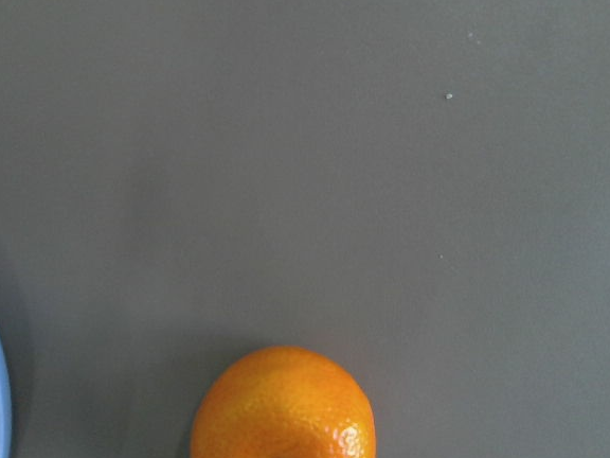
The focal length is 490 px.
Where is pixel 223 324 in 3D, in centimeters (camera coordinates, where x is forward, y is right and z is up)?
(23.2, -3.8, -4.5)

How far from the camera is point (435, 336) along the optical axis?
226 mm

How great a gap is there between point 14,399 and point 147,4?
7.96 inches

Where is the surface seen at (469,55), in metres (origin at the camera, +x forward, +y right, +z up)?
(0.224, 0.075, 0.079)

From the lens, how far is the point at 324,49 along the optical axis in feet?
0.747

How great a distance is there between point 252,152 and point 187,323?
0.286ft

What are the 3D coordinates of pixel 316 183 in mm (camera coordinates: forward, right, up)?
(229, 5, 21)

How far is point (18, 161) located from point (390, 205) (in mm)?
181

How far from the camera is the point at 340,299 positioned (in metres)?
0.229

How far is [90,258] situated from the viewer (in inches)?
9.28

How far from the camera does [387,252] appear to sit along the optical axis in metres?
0.227

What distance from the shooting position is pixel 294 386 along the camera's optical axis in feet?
0.614

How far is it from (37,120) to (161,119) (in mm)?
62

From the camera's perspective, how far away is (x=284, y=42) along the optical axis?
9.01 inches

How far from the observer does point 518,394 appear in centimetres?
22.4

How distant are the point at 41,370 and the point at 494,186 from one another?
0.762 ft

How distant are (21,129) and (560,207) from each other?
10.13 inches

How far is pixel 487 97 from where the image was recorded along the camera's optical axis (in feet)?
0.733
